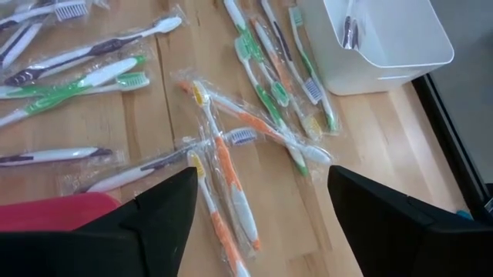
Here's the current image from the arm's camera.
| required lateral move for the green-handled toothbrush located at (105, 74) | left |
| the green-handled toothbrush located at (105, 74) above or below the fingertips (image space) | above |
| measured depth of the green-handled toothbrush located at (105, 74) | 0.251 m |
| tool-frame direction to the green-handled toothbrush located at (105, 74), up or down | up |
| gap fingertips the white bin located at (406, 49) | 0.340 m |
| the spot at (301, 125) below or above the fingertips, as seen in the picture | above |
